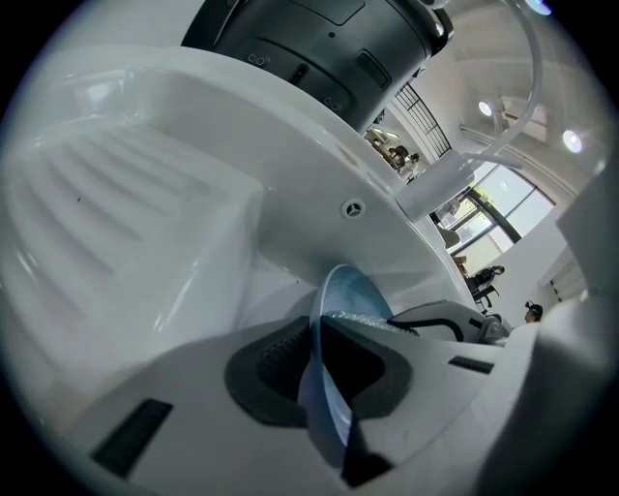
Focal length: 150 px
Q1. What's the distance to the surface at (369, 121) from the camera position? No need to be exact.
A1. 15in.

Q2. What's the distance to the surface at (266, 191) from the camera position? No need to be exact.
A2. 5in.

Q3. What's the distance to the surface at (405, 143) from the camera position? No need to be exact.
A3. 151in.

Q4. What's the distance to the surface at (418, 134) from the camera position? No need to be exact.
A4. 136in.

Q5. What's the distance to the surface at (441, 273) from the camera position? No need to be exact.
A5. 10in.

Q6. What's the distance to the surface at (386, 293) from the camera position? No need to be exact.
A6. 11in.

